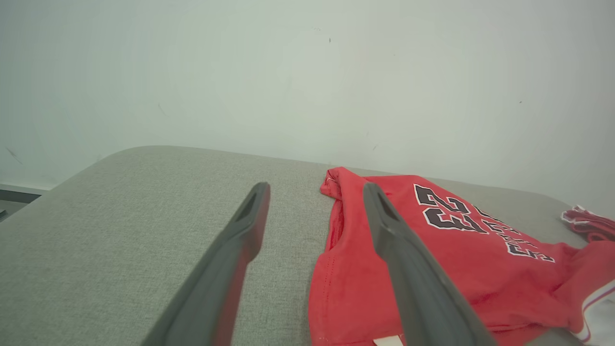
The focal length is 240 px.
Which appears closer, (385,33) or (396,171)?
(385,33)

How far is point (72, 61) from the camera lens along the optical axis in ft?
1.694

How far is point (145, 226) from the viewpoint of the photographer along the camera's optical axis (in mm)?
253

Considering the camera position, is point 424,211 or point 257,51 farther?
point 257,51

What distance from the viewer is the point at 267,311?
7.67 inches

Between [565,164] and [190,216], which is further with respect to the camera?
[565,164]

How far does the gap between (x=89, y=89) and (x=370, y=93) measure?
71.0 centimetres

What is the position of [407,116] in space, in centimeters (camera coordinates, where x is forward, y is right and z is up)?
(62.8, 27.2, 17.9)

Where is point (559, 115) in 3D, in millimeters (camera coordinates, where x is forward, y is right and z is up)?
(649, 755, 198)

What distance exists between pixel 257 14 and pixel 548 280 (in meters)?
0.667

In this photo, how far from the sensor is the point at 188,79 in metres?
0.555

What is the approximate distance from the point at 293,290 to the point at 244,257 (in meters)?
0.157

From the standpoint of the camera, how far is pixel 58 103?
1.819 ft

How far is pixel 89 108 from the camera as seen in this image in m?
0.566

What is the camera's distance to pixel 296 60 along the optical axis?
553 millimetres

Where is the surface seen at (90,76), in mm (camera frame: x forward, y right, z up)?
(534, -533, 257)

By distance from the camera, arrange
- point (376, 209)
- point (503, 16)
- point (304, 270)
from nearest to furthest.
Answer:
point (376, 209)
point (304, 270)
point (503, 16)

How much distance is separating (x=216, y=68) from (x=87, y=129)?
0.397 metres

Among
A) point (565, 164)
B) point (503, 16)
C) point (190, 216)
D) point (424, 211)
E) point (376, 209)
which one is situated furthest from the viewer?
point (565, 164)

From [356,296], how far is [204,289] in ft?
0.592

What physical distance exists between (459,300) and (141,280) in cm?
24.2

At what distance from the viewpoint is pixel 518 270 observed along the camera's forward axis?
232mm

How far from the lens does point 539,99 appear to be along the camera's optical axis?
62.5cm
